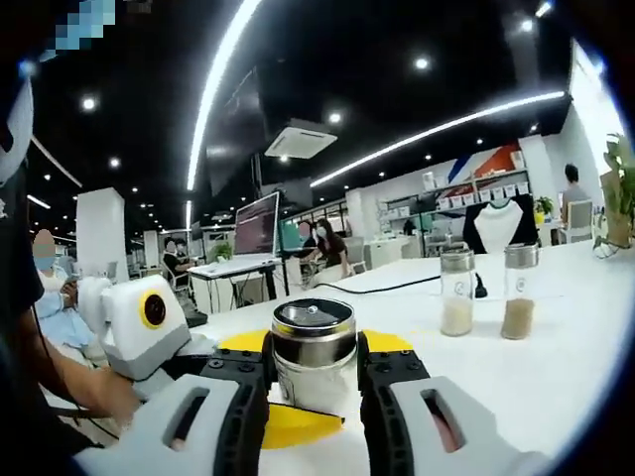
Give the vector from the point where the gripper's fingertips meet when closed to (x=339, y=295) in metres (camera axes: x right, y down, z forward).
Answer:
(0.059, 0.114, 0.477)

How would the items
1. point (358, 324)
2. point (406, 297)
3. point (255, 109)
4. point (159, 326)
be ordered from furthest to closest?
point (255, 109), point (406, 297), point (358, 324), point (159, 326)

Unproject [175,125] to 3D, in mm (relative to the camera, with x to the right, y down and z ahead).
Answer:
(-1993, -1595, 2152)

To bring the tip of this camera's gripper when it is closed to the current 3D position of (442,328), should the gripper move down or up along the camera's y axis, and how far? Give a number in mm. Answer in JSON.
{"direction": "down", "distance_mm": 81}

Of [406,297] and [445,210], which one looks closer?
[406,297]

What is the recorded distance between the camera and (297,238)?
196.6 centimetres

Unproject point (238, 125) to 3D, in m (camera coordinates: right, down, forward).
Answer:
(-0.300, -0.437, 0.690)

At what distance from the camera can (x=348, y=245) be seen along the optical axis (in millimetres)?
2526

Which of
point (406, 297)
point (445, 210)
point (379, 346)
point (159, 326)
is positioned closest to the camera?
point (379, 346)

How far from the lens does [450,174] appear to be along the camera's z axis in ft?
13.623

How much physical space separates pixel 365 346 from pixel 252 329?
0.366 m

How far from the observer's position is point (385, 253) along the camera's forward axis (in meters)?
3.222

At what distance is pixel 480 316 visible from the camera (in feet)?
0.830

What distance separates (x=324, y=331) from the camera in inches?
3.51

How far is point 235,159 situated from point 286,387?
0.818 metres

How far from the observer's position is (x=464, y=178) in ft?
12.602

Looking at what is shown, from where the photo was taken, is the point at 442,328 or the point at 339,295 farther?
the point at 339,295

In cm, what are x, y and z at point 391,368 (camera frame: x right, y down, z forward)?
(2.9, 5.0, 6.5)

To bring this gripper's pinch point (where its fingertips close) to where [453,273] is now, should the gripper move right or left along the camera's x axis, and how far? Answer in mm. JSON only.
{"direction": "right", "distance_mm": 174}

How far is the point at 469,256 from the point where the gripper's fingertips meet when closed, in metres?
0.224

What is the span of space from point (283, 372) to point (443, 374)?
0.619ft

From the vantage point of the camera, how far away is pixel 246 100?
24.54 inches

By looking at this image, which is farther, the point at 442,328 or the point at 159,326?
the point at 442,328

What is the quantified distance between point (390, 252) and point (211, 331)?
3174 millimetres

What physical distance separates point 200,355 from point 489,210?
1251 millimetres

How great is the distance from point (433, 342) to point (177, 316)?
1.005 ft

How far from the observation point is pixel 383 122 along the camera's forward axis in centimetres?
309.7
